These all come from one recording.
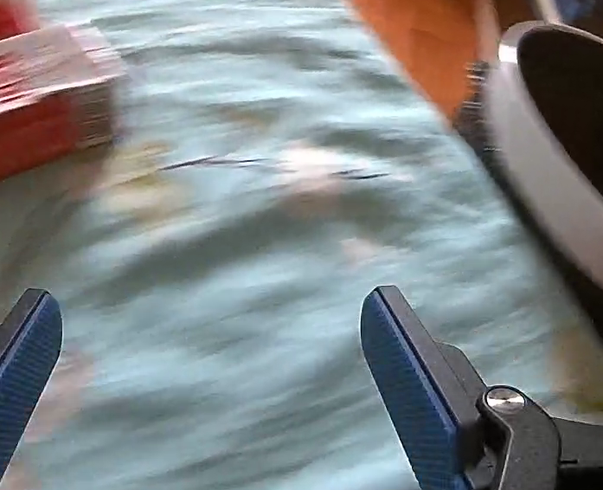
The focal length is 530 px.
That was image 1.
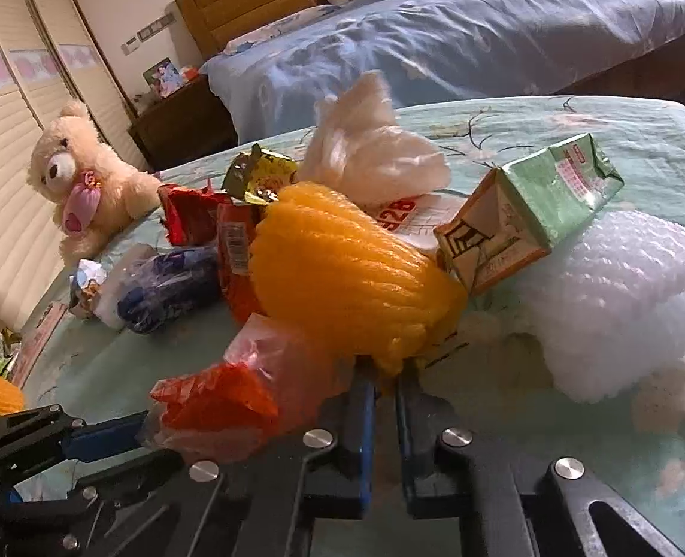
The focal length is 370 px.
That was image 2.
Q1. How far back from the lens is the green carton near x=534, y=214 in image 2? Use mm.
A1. 105 mm

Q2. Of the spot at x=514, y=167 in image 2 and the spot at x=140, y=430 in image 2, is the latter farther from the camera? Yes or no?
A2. yes

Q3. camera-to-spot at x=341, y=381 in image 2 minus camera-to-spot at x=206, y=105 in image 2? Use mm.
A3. -1808 mm

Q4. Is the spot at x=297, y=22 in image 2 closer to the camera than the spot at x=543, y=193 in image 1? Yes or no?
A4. no

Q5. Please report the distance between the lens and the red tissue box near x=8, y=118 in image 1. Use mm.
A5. 164 mm

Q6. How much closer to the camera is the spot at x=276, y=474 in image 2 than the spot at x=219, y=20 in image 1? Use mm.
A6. 197 mm

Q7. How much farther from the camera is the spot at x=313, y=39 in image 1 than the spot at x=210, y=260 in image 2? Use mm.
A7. 48 mm

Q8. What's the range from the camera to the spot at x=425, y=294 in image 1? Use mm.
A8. 199 mm

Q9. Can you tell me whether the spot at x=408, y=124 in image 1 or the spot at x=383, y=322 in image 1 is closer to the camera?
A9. the spot at x=383, y=322 in image 1

